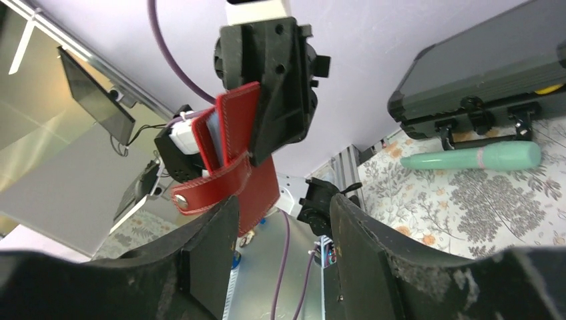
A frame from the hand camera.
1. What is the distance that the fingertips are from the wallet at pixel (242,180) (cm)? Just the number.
5.5
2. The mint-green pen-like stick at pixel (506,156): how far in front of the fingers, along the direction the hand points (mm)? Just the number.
189
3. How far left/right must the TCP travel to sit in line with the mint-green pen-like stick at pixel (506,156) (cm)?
31.7 right
